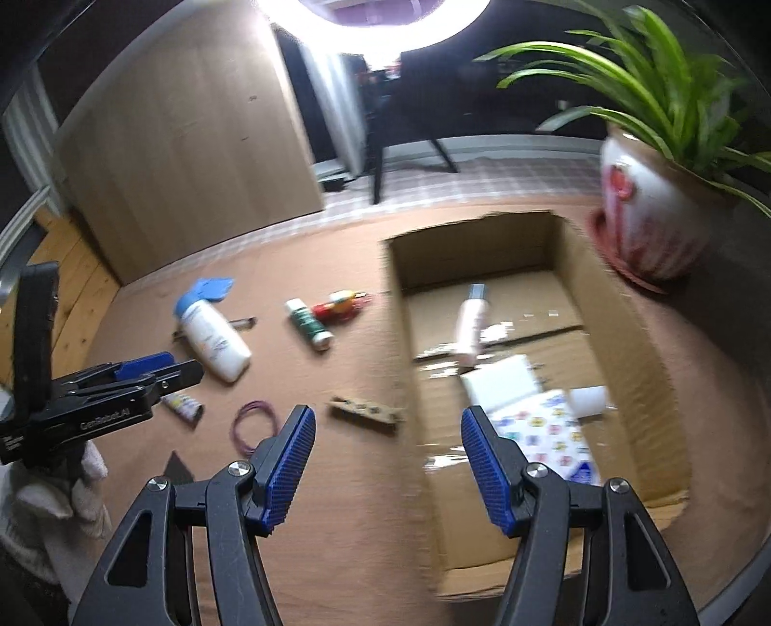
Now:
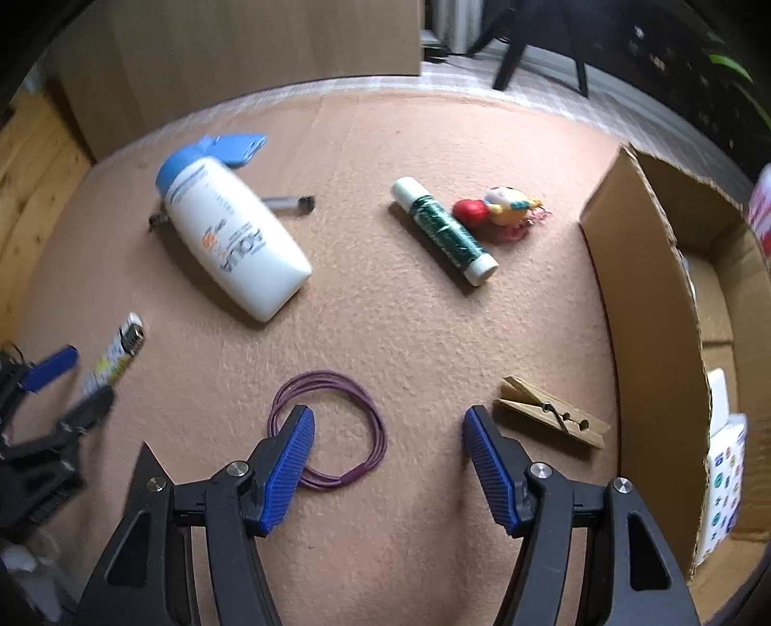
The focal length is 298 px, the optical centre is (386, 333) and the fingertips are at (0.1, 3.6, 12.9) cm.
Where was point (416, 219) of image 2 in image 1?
[295, 321]
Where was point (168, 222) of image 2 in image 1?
[184, 336]
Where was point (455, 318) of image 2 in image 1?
[313, 368]
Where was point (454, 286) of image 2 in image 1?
[314, 352]
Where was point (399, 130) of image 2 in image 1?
[300, 264]
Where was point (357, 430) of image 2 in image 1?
[266, 426]
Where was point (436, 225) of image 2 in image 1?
[301, 322]
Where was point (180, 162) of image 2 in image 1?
[187, 302]
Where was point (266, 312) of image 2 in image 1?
[232, 377]
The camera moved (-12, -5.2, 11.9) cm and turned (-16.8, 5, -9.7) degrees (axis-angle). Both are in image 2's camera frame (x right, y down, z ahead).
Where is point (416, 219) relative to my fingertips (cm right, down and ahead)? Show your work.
Same point in image 1: (295, 321)
Lens distortion: small
Without the rotation = (295, 321) rotated by (16.8, -5, 9.7) degrees = (270, 209)
Shift in x = 270 - 416 = -146 px
Pixels from centre = 270 - 386 = -116 px
Depth = (focal length * move right - pixels from centre * move ahead) / shift = (298 * (-12) - (-116) * 11.9) / (-146) = (-3576 - (-1380.4)) / (-146) = -2195.6 / (-146) = 15.0 cm
Right of the camera ~ 1.6 cm
Down from the camera ~ -6.1 cm
Offset = (right, down, depth) - fingertips = (1.6, -6.1, 15.0) - (0.1, 3.6, 12.9) = (1.5, -9.7, 2.1) cm
Would closing now pinch that exact spot? no
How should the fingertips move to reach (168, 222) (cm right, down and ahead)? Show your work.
Same point in image 1: (184, 336)
Lens distortion: too large to triangulate
Depth ~ 17.3 cm
Right of the camera ~ -16.8 cm
Down from the camera ~ -8.5 cm
Offset = (right, down, depth) - fingertips = (-16.8, -8.5, 17.3) - (0.1, 3.6, 12.9) = (-16.9, -12.1, 4.4) cm
Would closing now pinch that exact spot? no
